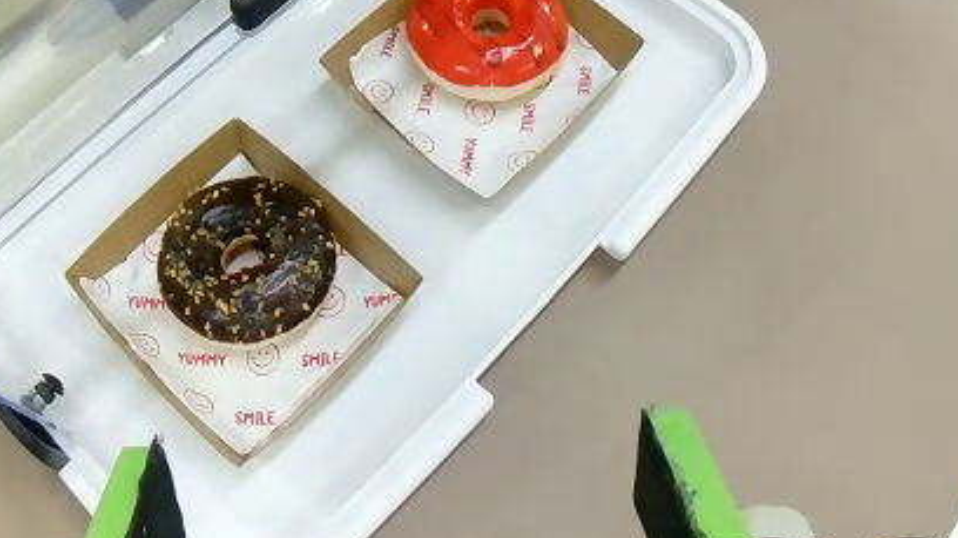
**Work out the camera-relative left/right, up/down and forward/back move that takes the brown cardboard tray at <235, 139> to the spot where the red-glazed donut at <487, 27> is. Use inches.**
Right: 5.7 inches, up: 2.8 inches, forward: 1.7 inches.

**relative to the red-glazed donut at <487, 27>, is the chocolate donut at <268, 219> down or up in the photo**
Down.

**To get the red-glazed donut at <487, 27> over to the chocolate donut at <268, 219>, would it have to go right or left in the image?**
Left.

